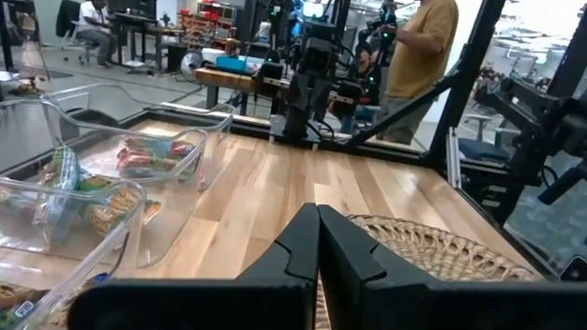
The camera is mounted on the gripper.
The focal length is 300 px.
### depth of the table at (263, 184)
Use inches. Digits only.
20.8

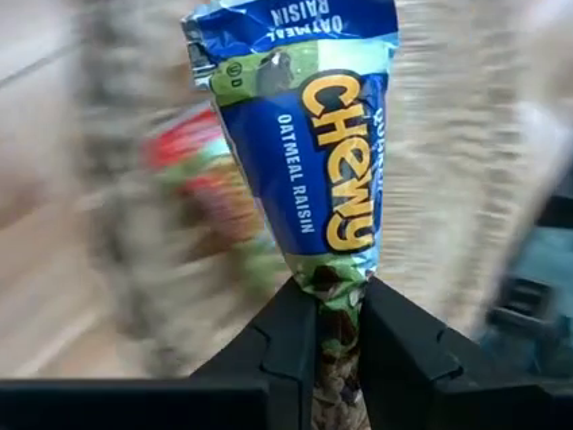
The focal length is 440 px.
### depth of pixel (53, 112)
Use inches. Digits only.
5.4

